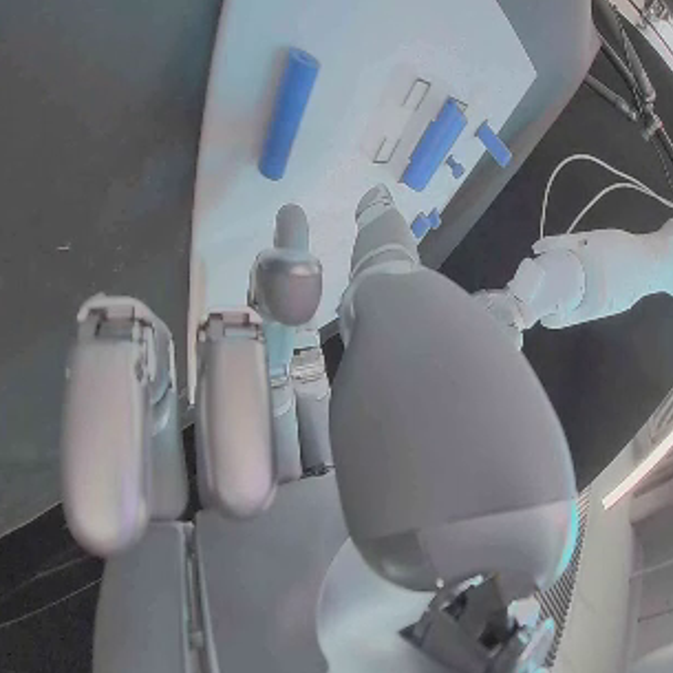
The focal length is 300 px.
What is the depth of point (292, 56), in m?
0.101
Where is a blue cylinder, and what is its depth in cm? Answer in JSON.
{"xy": [303, 67], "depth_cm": 10.2}
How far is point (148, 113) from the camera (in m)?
0.088
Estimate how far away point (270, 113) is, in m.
0.124
